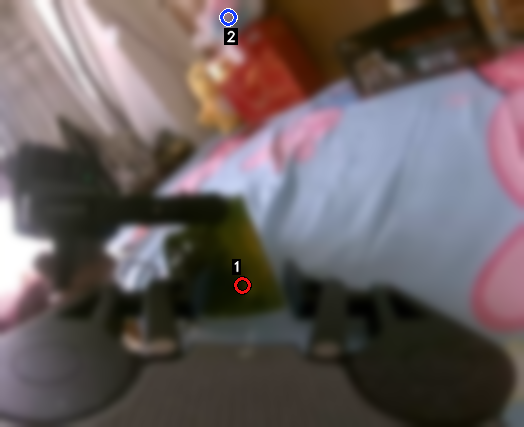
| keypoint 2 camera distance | 44.5 cm. |
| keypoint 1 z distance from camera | 15.3 cm. |
